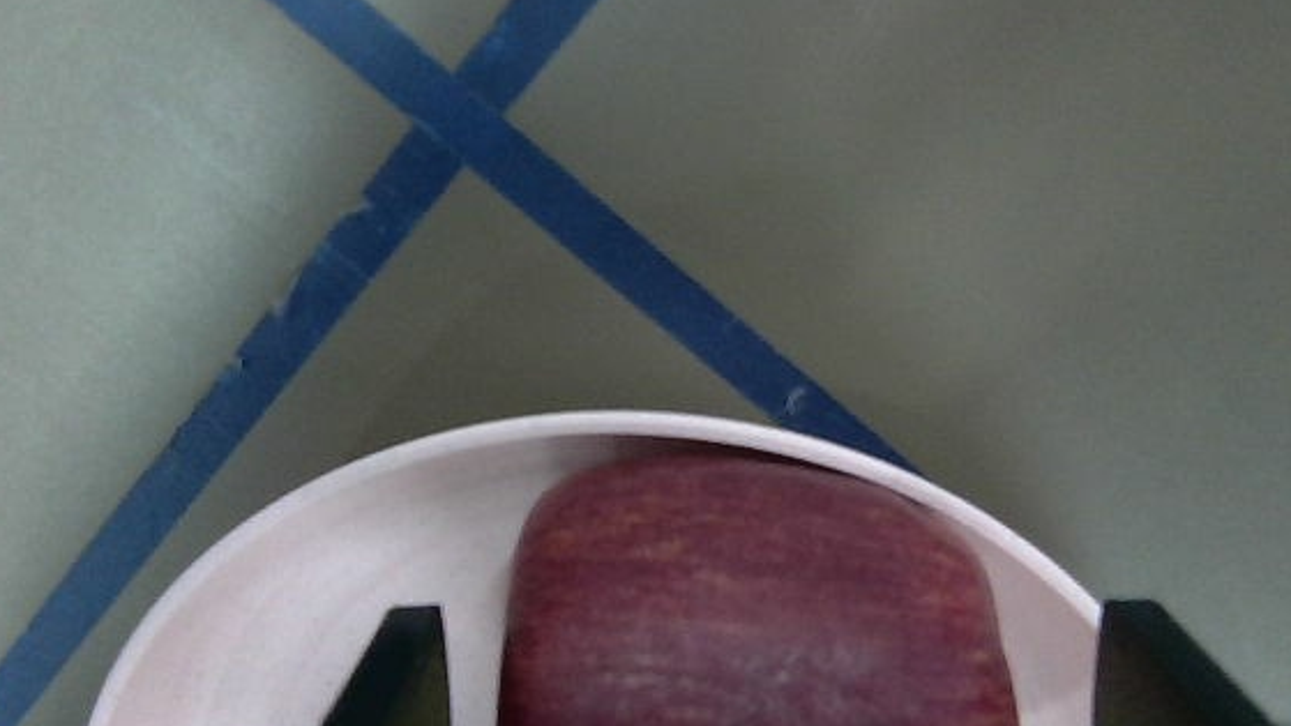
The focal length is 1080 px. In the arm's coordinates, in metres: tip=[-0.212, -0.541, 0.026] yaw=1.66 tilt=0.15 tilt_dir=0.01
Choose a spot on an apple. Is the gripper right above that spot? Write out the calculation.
Apple: pixel (764, 699)
Where the gripper would land: (767, 635)
Gap right in the image ≈ -0.002 m
Gap up in the image ≈ 0.015 m (measured parallel to the ground, though from here the point appears below the landing spot)
Image right, in the arm's axes = (cos(yaw), sin(yaw)) = (cos(1.66), sin(1.66)) = (-0.089, 0.996)
Image up, in the arm's axes = (-sin(yaw), cos(yaw)) = (-0.996, -0.089)
Move = gap right × image right + gap up × image up = -0.002 × (-0.089, 0.996) + 0.015 × (-0.996, -0.089) = (-0.015, -0.003) m
Goal = tip + move = (-0.212, -0.541) + (-0.015, -0.003) = (-0.227, -0.544) m
Distance to move = √((-0.015)² + (-0.003)²) = 0.015 m
Lined up (within 0.02 m)? 0.015 < 0.02, so yes
